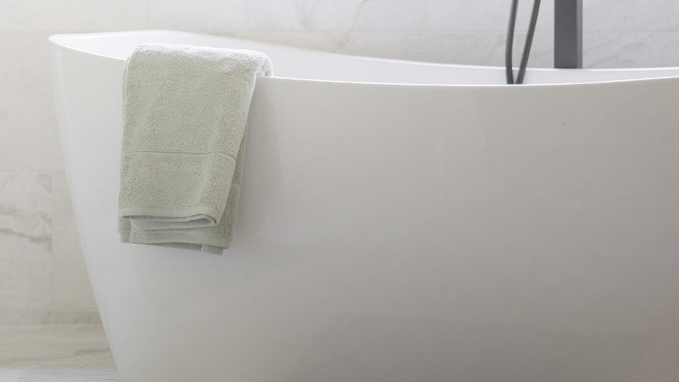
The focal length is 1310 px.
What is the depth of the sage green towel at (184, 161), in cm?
222.3
